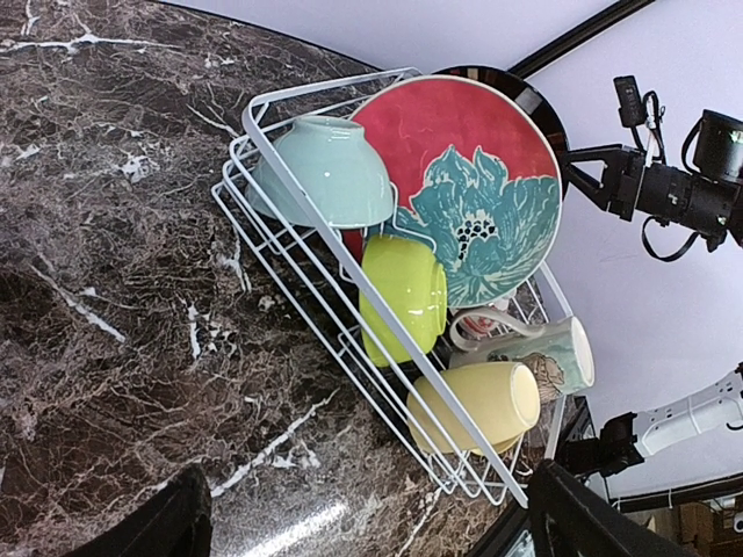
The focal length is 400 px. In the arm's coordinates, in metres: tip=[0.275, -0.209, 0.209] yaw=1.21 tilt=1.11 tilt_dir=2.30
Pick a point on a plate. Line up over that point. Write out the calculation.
Plate: pixel (473, 168)
Spot straight below the gripper: (167, 469)
Gap right in the picture ~ 0.161 m
Gap up in the picture ~ 0.244 m
Picture right, in the arm's axes = (cos(yaw), sin(yaw)) = (cos(1.21), sin(1.21)) = (0.353, 0.936)
Picture up, in the arm's axes = (-sin(yaw), cos(yaw)) = (-0.936, 0.353)
Move = gap right * picture right + gap up * picture up = 0.161 * (0.353, 0.936) + 0.244 * (-0.936, 0.353) = (-0.172, 0.237) m
New position = tip + move = (0.275, -0.209) + (-0.172, 0.237) = (0.103, 0.028) m
Distance to move = sqrt((-0.172)**2 + 0.237**2) = 0.293 m
Already lined up (within 0.02 m)? 0.293 >= 0.02, so no
